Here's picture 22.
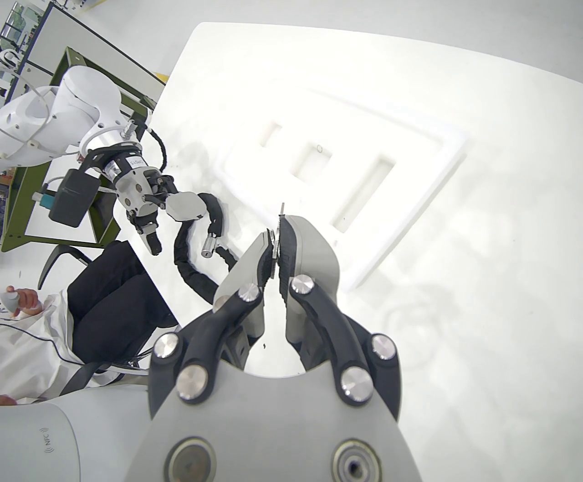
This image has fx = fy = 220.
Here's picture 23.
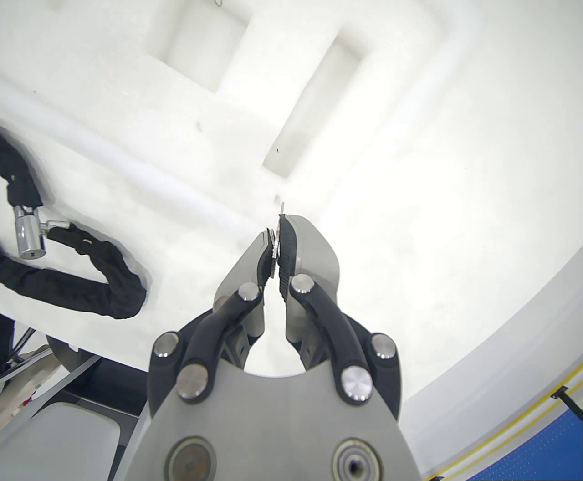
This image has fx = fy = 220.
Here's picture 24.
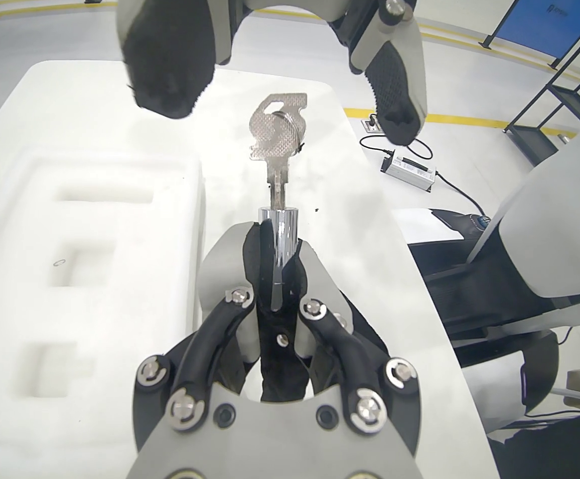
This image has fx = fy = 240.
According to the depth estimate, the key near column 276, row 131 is 10 centimetres from the camera.
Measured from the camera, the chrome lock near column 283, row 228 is 11 centimetres away.
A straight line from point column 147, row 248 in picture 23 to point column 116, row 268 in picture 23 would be 3 centimetres long.
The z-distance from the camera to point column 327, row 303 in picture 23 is 8 centimetres.
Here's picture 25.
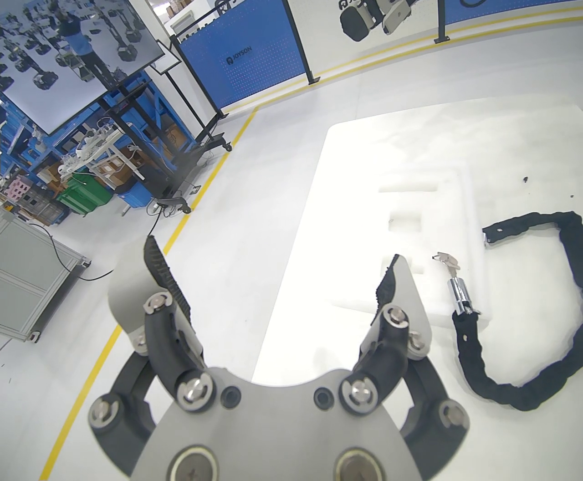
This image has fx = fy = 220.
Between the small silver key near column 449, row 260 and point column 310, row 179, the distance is 140 centimetres.
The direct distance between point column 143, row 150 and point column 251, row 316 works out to 206 centimetres.
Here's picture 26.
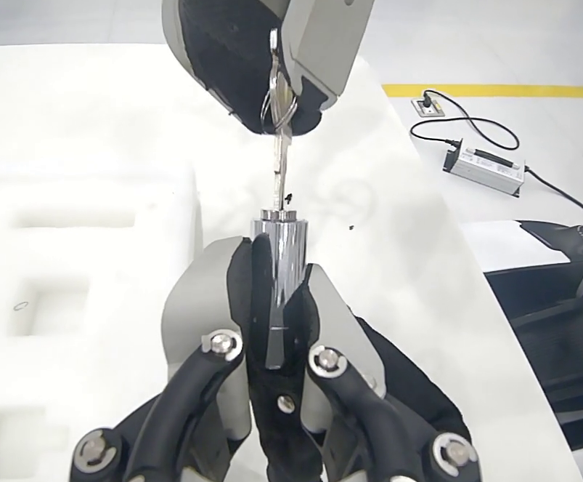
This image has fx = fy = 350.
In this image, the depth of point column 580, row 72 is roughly 202 centimetres.
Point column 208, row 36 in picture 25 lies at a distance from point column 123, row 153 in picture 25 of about 195 centimetres.
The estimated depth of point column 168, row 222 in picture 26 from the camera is 30 centimetres.
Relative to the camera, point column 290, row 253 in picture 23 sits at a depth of 9 centimetres.
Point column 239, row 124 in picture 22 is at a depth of 36 centimetres.
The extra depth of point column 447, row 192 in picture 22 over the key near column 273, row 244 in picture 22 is 11 centimetres.
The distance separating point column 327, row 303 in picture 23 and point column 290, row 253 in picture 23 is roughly 3 centimetres.
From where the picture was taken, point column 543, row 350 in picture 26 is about 61 centimetres away.
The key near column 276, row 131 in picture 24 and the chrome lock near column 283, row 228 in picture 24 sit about 4 centimetres from each other.
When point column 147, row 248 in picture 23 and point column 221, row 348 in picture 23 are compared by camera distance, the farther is point column 147, row 248 in picture 23.
